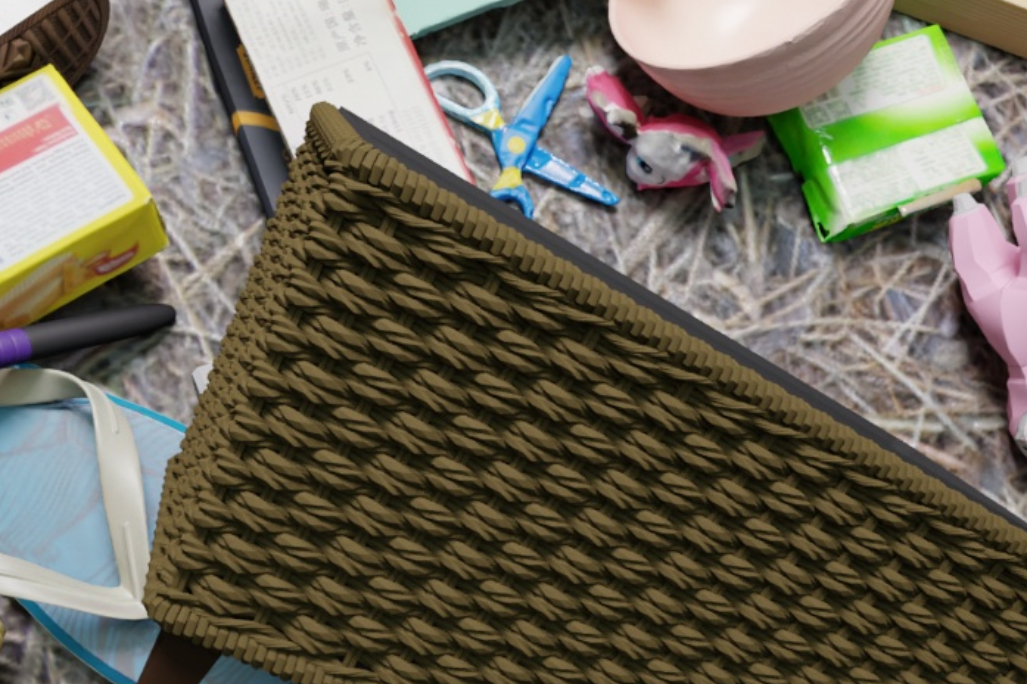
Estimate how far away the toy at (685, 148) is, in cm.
70.9
